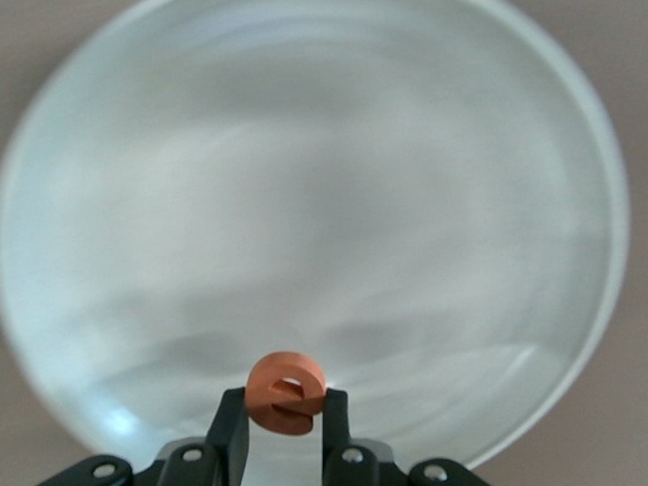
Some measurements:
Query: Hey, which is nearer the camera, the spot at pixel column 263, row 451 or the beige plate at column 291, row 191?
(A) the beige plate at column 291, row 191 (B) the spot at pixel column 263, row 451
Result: (A) the beige plate at column 291, row 191
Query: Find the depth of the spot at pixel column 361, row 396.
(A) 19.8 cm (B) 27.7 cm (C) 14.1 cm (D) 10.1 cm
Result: (A) 19.8 cm
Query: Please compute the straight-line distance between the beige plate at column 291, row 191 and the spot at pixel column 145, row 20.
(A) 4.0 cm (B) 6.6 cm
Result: (B) 6.6 cm
